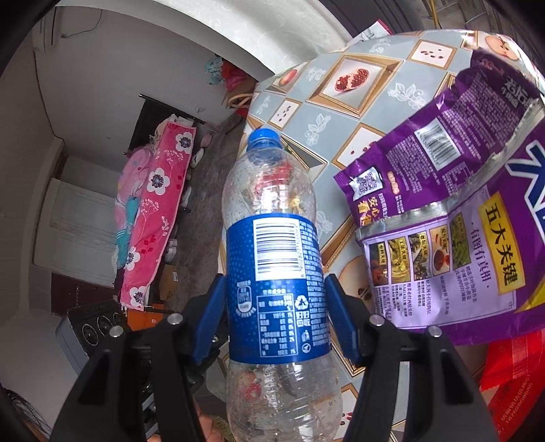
Distance of point <167, 291> from camera < 3.3 meters? (Y/N)
=> Y
Figure out whether point <255, 104> or point <404, 235> is nearer the camera.
=> Point <404, 235>
Estimate the distance from the camera to point <109, 243>. Use m.
=> Approximately 3.02 meters
Depth reading at point <250, 201> in m?
=> Approximately 0.12 meters
camera to point <201, 165> distance pls
Use m.
=> Approximately 2.07 meters
I'd like the distance from the camera to point <180, 153>. Use m.
=> Approximately 1.86 meters
Between point <167, 291> and point <180, 153>, how far is it in m?
=> Approximately 1.38 meters
